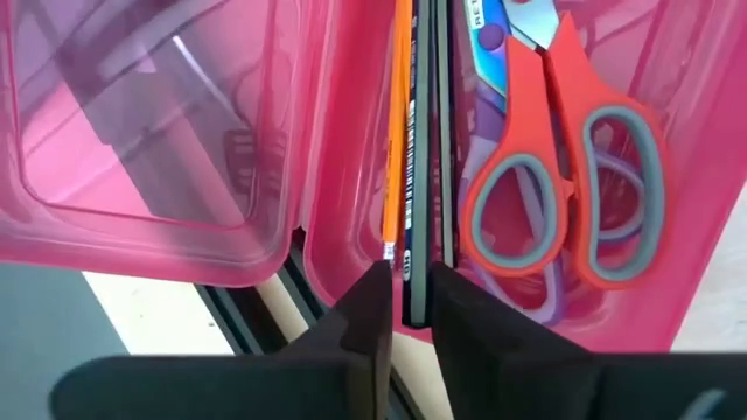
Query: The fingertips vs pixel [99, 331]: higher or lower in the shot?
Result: higher
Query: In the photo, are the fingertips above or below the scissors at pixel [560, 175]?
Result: below
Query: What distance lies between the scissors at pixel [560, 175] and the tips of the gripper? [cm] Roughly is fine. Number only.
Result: 7
